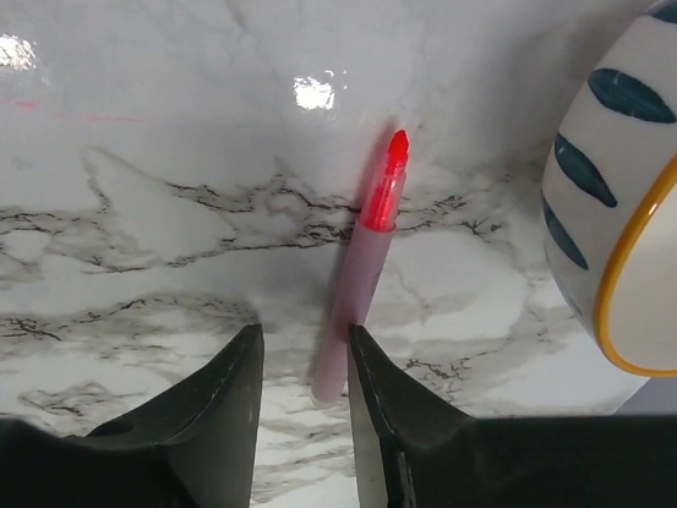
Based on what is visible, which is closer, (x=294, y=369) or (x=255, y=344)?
(x=255, y=344)

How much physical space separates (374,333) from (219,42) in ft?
0.36

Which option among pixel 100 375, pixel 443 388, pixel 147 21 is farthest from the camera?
pixel 443 388

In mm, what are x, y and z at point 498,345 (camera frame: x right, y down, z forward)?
(67, 38, 200)

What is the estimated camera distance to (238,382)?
10.0 centimetres

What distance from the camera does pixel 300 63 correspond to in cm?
10.6

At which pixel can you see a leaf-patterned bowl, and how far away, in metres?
(627, 219), 0.091 metres

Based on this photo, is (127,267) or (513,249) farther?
(513,249)

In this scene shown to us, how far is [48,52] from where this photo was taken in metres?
0.09

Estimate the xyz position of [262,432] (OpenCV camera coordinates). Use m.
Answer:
(-0.031, 0.073, 0.193)

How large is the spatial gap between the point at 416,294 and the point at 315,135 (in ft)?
0.23

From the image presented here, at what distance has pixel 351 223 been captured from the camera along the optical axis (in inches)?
5.43

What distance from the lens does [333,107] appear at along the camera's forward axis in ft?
0.38

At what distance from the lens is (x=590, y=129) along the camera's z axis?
102 millimetres

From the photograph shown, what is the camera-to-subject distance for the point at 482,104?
0.12 metres

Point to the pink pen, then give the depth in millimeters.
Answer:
(366,251), 137 millimeters

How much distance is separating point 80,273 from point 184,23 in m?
0.07

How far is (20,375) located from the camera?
0.455 ft

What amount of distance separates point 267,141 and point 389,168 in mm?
32
